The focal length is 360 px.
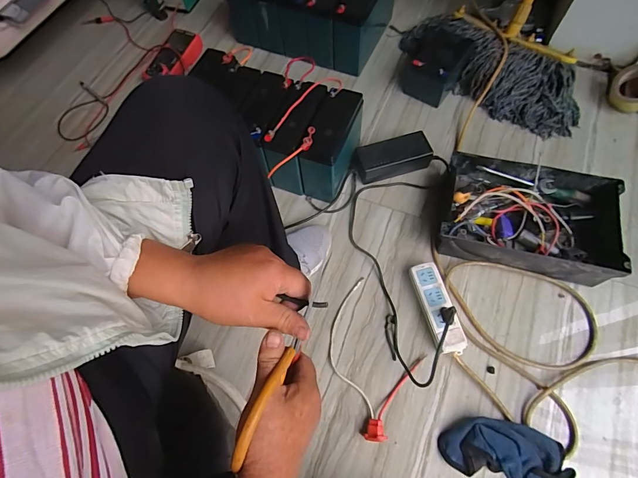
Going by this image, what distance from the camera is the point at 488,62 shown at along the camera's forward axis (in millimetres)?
913

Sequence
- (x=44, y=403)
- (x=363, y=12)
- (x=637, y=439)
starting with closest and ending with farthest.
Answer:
(x=44, y=403) → (x=637, y=439) → (x=363, y=12)

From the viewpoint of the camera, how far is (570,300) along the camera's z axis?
2.359 ft

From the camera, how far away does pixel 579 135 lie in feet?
2.945

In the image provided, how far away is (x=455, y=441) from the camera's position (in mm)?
611

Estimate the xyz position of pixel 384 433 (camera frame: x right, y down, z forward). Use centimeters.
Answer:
(11.2, 33.3, 62.2)

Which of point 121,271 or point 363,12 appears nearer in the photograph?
point 121,271

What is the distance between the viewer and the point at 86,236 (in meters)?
0.274

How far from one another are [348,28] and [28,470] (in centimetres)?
97.8

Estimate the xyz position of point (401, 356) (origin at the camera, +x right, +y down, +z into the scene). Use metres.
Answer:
(0.157, 0.222, 0.687)

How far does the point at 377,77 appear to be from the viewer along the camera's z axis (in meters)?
1.031

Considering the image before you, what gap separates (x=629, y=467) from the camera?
60.3 cm

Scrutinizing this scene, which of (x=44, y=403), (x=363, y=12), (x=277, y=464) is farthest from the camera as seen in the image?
(x=363, y=12)

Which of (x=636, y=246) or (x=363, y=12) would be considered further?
(x=363, y=12)

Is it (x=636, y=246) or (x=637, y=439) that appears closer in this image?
(x=637, y=439)

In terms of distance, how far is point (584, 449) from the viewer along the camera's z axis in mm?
621

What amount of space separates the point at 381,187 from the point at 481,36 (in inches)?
19.85

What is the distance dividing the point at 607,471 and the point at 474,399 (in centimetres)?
22.6

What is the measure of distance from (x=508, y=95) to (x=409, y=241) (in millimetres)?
473

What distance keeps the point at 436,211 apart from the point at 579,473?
0.521 m

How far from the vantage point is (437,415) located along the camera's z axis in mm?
647

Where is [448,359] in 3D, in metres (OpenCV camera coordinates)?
(0.244, 0.229, 0.687)

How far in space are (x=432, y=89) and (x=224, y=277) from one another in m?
0.831
